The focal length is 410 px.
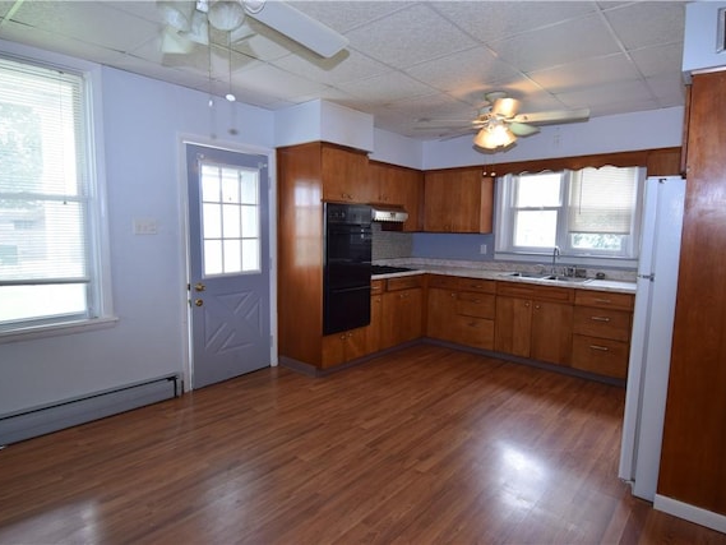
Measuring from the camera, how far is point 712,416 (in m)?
1.97

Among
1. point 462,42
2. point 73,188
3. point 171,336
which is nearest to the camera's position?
point 462,42

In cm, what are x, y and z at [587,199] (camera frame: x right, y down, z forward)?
(244, -79, 440)

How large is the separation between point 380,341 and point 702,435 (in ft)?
9.59

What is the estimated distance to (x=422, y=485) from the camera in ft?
7.54

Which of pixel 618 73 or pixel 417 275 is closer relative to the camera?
pixel 618 73

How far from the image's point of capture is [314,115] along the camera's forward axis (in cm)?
372

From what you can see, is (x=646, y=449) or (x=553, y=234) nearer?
(x=646, y=449)

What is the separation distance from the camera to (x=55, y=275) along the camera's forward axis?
2.90 m

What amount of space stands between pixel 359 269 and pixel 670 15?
2917 mm

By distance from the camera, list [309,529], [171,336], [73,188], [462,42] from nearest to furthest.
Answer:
[309,529], [462,42], [73,188], [171,336]

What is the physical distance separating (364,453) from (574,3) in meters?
2.80

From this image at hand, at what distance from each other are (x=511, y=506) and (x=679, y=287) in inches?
55.6

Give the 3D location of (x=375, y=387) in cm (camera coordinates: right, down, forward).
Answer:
(12, 104, 370)

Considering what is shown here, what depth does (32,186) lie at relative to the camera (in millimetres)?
2764

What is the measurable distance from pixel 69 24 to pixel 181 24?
1.24m

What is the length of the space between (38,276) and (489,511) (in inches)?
125

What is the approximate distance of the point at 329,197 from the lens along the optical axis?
151 inches

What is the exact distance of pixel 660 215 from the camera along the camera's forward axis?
2.11 metres

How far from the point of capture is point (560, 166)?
436 centimetres

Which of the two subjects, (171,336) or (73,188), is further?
(171,336)

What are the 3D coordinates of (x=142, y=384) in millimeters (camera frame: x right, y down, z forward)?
(-1771, 901, 3313)

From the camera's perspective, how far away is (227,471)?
7.97ft
